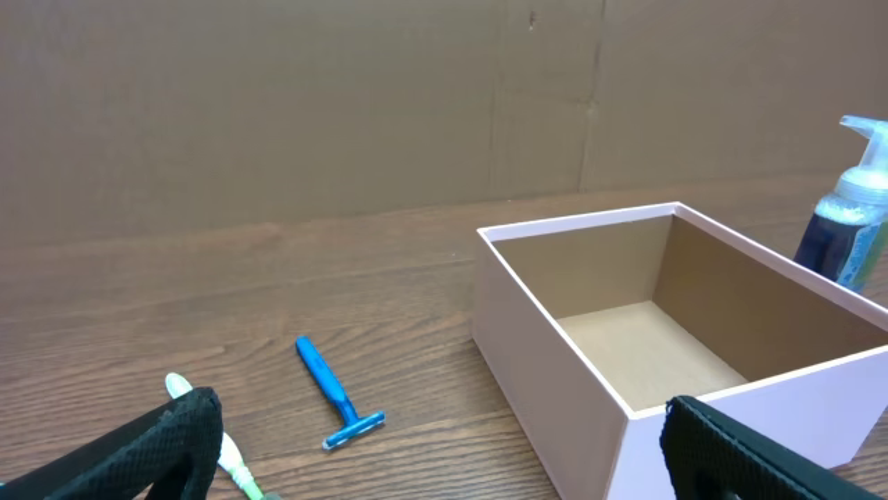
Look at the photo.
If the robot clears objects from right to left in the image, which does it pick first, the blue razor located at column 358, row 425 or the translucent bottle located at column 847, row 234?
1) the translucent bottle
2) the blue razor
Answer: 1
Moving the translucent bottle located at column 847, row 234 only sideways to close the gap with the toothbrush located at column 176, row 384, does it go right or left?
1) right
2) left
Answer: 2
Would packing the blue razor located at column 358, row 425 away shrink the tally of items left of the gripper in the camera's view?
1) yes
2) no
Answer: 1
Where should a text box go to avoid covering the box located at column 643, row 310, left or right?
1) left
2) right
Answer: 1
